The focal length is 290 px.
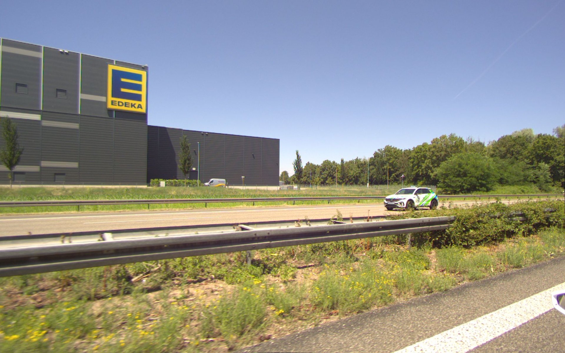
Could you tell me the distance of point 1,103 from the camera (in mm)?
56602

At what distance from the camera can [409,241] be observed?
6.75 metres

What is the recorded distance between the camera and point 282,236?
465 cm

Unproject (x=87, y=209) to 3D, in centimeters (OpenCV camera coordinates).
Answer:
(-1213, 182, 1785)

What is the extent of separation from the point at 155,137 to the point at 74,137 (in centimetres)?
1757

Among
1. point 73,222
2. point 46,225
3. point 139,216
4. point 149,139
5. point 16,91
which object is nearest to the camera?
point 46,225

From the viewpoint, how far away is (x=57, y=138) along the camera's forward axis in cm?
6091

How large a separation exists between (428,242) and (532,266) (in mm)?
1789

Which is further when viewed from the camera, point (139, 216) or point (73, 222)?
point (139, 216)

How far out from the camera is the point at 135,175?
68.3 metres

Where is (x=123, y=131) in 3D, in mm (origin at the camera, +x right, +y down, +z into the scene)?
(-37389, -10416, 67066)

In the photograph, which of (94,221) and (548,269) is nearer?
(548,269)

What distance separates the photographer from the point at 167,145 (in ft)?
253

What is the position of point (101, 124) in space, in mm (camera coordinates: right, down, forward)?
(-41051, -11686, 64854)

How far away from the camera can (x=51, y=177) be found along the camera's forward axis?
198 ft

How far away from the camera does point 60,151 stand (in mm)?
61109

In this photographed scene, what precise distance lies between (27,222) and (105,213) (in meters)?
4.38

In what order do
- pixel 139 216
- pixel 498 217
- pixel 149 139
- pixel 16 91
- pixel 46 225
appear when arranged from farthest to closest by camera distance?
pixel 149 139
pixel 16 91
pixel 139 216
pixel 46 225
pixel 498 217

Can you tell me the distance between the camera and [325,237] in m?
5.05

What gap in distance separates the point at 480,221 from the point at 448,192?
1564 cm

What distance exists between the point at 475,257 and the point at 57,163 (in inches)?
2983

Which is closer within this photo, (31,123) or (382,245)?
(382,245)

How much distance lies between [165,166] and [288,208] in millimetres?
65652
